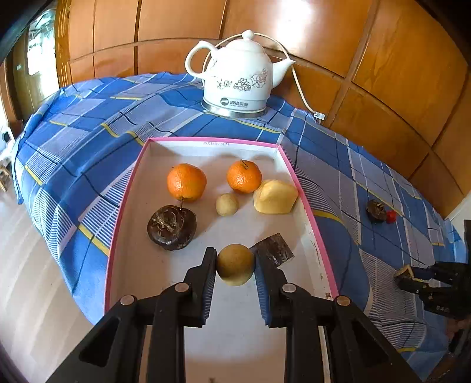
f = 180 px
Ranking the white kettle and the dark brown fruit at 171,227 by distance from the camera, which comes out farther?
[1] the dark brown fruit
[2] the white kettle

[2] the white kettle

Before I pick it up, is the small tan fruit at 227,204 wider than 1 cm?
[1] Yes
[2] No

[1] Yes

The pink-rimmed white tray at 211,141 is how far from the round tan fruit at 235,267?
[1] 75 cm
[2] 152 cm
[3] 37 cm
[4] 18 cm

[4] 18 cm

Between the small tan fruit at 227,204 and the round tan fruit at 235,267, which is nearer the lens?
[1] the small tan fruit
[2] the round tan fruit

[2] the round tan fruit

